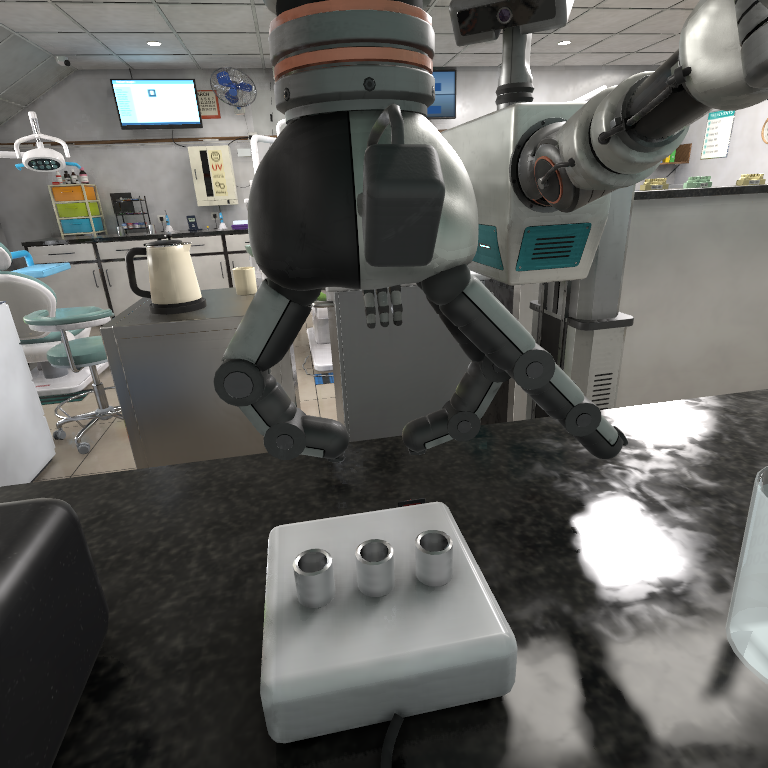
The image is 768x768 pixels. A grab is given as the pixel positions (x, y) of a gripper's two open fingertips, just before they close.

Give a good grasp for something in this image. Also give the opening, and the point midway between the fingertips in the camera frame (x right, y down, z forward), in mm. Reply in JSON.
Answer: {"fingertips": [[403, 554], [467, 561]], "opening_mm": 45, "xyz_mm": [35, 120, 337]}

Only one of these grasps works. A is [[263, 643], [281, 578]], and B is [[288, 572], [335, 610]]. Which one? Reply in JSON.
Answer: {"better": "B", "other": "slips"}

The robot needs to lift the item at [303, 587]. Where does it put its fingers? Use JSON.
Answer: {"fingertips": [[292, 609], [337, 566]]}

